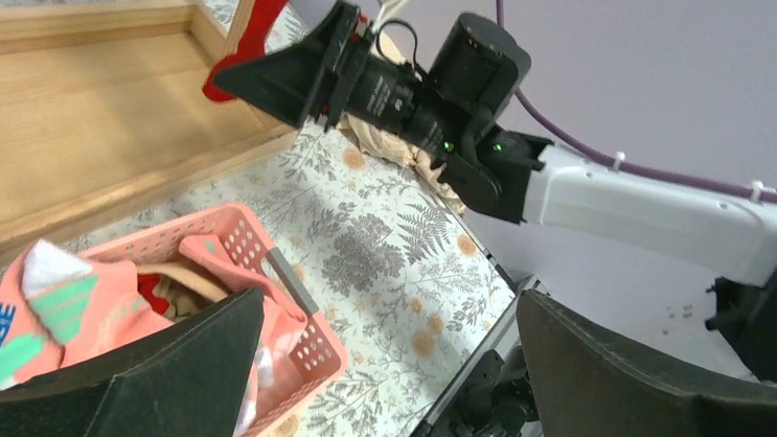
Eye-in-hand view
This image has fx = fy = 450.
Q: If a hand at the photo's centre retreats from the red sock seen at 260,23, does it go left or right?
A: right
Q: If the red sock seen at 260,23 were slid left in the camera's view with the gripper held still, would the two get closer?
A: no
